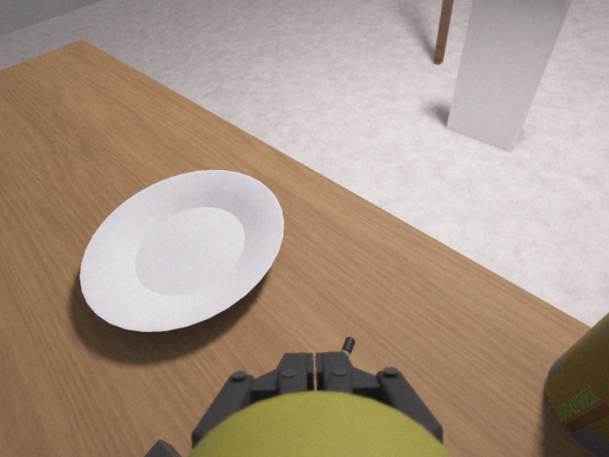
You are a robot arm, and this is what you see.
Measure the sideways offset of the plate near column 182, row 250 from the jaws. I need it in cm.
Left 12.4 cm
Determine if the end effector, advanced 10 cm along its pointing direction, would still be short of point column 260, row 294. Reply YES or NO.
YES
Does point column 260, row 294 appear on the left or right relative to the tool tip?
Left
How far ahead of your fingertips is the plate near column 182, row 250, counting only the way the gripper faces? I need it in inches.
~8.2 in
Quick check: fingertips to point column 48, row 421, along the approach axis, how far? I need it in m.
~0.116 m
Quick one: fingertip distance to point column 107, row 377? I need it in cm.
~21.5 cm
